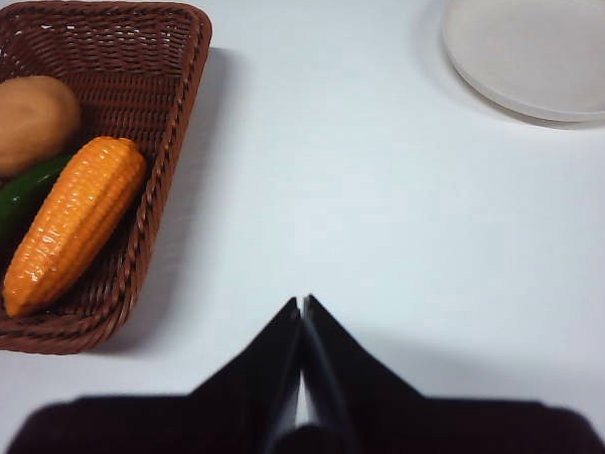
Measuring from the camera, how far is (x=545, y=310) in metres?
0.309

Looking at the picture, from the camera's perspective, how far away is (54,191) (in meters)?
0.292

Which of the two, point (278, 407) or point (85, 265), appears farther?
point (85, 265)

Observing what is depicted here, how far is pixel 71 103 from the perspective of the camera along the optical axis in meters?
0.342

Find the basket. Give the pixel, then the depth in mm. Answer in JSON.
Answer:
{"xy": [174, 133], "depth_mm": 311}

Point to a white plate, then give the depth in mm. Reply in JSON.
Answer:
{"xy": [537, 45], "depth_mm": 425}

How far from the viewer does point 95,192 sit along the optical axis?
292 millimetres

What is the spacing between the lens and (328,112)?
0.402m

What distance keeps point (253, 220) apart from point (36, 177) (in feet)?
0.503

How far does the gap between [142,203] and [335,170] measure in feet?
0.521

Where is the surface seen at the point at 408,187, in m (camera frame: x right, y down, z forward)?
(0.084, -0.031, 0.360)

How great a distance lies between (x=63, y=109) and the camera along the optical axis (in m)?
0.333

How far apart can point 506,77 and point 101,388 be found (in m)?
0.411

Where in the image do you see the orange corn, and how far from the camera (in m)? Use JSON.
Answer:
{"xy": [72, 222], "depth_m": 0.284}

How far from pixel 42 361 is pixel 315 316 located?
26.7cm

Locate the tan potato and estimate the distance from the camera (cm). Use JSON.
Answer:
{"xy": [21, 123], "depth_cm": 31.6}

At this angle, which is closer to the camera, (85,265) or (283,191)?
(85,265)

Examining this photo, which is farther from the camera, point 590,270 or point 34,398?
point 590,270

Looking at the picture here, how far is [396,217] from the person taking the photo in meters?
0.347

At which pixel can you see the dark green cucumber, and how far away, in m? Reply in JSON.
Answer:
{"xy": [9, 209], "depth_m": 0.303}

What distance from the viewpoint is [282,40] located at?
450mm

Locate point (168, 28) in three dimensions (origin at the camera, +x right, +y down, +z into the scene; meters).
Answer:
(-0.112, -0.166, 0.379)
